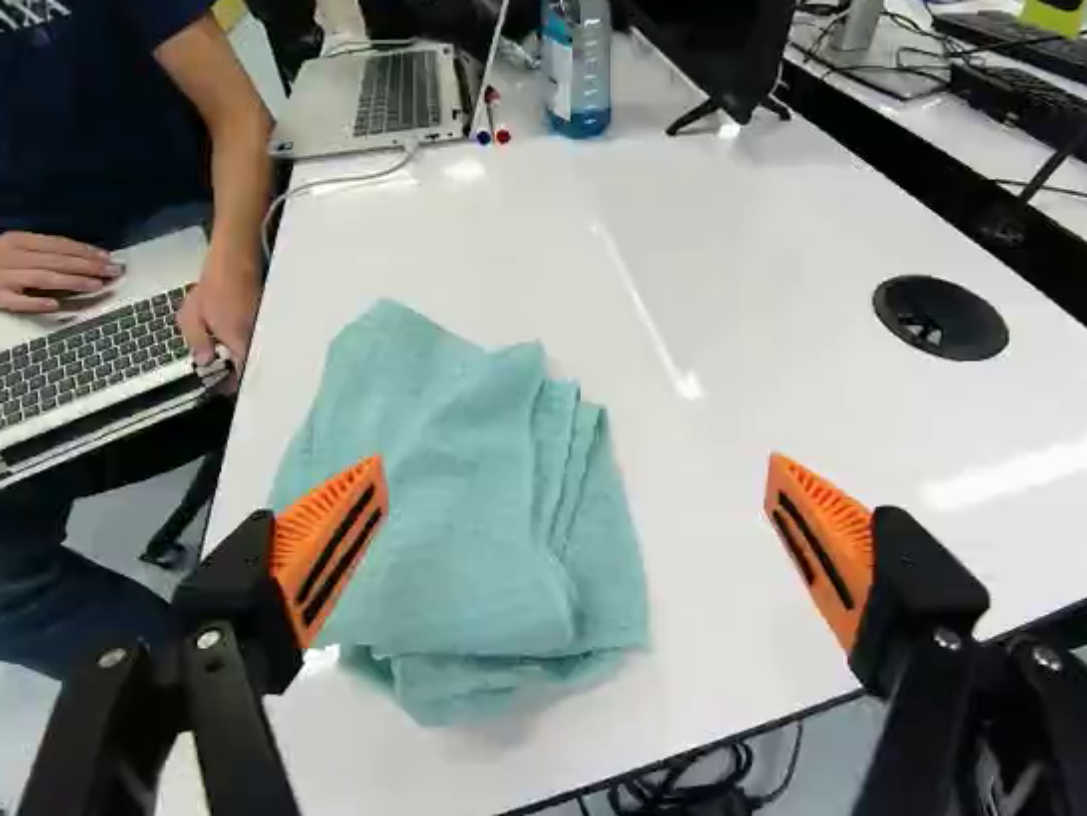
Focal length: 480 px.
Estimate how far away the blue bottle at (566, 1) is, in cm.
48.0
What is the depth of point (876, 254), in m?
0.394
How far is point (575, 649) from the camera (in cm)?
20.5
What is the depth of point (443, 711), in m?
0.171
